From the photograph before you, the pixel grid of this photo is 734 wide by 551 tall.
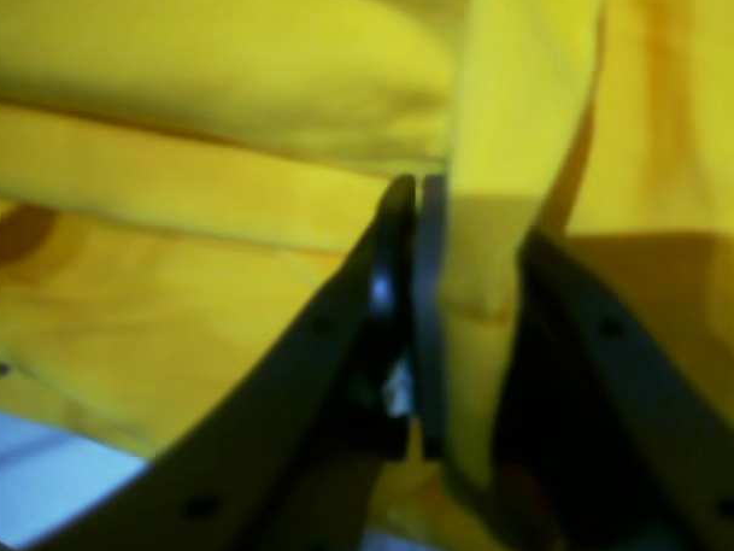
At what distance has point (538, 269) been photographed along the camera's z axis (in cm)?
9.1

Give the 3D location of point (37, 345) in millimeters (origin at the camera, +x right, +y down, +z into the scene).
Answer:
(-80, 17, 179)

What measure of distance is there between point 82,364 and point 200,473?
0.12 meters

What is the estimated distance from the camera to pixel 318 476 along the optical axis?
2.79 inches

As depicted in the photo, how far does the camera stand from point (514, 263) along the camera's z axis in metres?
0.10

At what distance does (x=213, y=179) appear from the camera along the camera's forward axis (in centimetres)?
15.9

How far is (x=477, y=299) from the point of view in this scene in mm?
91

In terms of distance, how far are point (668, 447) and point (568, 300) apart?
0.03 m

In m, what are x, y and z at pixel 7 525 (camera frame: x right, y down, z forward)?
(-0.113, 0.080, 0.231)

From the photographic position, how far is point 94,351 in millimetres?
177

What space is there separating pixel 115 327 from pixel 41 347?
0.02m

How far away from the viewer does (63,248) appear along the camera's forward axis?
0.18 m

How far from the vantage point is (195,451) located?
68 mm

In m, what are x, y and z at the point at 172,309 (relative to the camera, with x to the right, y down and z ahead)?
(-0.047, 0.008, 0.173)

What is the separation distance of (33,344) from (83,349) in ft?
0.04

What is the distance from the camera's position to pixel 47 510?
0.22 meters
